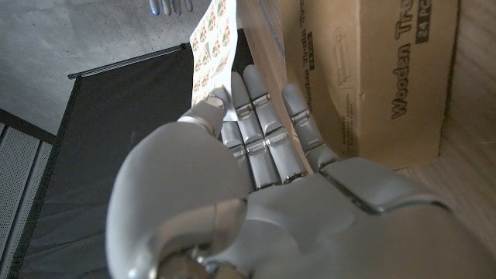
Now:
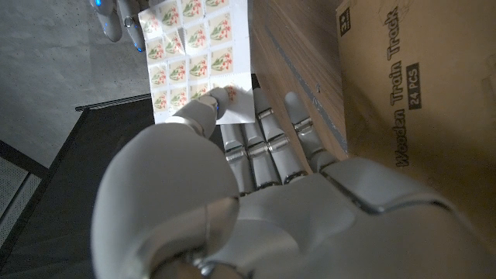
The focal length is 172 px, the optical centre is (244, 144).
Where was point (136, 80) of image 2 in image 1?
[122, 43]
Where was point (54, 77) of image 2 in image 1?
[39, 44]
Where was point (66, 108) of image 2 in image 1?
[59, 76]
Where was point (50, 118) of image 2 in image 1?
[46, 87]
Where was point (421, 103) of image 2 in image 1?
[316, 67]
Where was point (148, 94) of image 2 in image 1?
[137, 58]
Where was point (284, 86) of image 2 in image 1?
[265, 43]
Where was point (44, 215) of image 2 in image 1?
[63, 173]
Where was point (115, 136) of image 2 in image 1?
[111, 102]
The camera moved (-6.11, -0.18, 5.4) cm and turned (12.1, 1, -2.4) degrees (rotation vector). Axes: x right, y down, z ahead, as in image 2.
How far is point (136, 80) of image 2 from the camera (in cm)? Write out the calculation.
Same point in image 1: (122, 43)
Lens distortion: small, but non-square pixels can throw off triangulation
Estimated depth ~ 94.1 cm
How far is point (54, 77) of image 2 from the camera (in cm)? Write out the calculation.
Same point in image 1: (39, 44)
Lens distortion: small, but non-square pixels can throw off triangulation
Estimated depth ~ 85.7 cm
